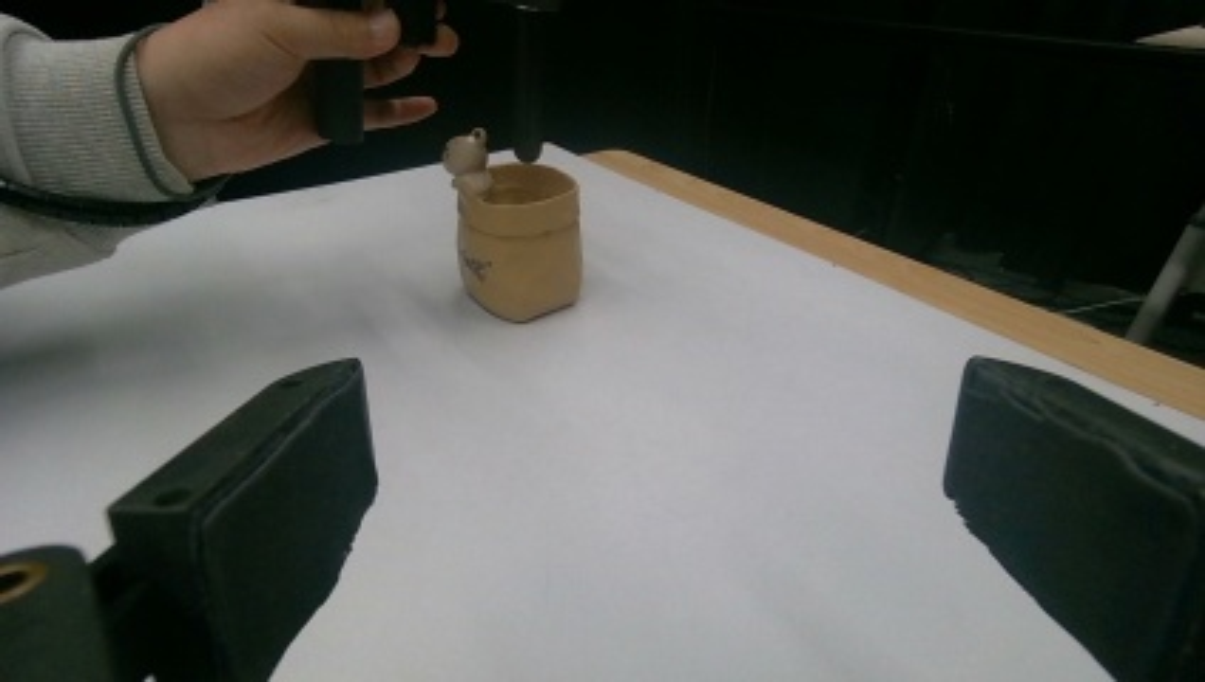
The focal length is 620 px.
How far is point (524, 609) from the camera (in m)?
0.219
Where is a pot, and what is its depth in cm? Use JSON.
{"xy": [518, 248], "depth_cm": 35.5}
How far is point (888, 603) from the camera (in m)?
0.222
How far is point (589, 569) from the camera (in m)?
0.233
